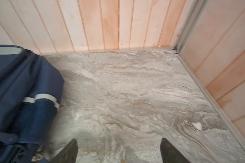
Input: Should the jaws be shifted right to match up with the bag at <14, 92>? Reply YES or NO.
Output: NO
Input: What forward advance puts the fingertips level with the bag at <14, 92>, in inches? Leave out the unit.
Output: 4.0
